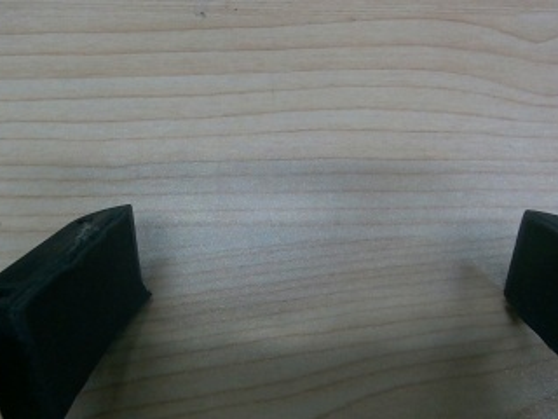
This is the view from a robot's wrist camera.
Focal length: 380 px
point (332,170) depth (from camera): 112 mm.
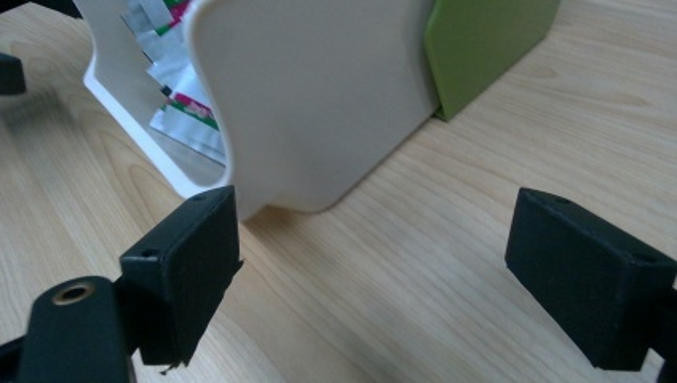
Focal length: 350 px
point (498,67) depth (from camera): 212 mm.
